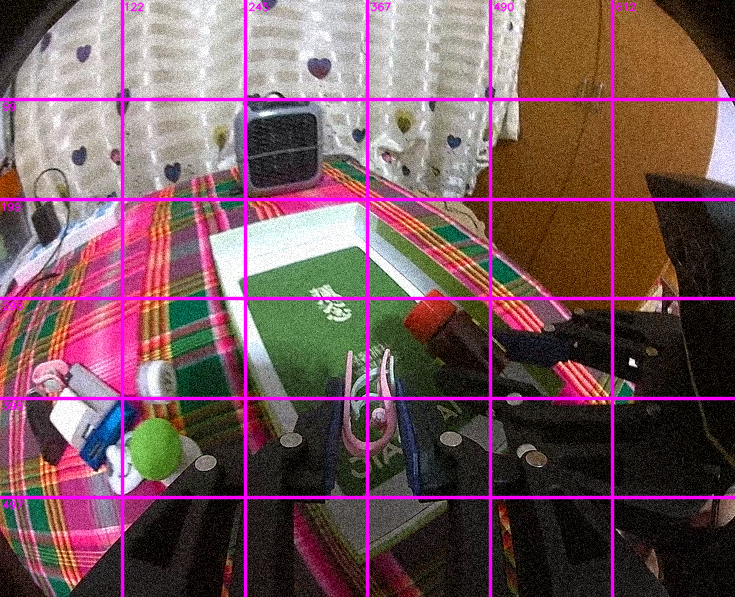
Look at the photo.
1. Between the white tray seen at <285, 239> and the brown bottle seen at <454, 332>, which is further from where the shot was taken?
white tray
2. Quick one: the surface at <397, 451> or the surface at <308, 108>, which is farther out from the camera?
surface at <308, 108>
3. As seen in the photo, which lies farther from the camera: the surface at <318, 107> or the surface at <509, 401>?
surface at <318, 107>
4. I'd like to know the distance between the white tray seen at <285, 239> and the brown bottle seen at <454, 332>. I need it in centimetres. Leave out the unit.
17.9
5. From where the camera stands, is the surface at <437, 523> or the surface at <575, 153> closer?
surface at <437, 523>
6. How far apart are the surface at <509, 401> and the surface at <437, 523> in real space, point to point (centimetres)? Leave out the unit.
7.7
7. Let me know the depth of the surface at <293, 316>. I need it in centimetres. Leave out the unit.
20.0
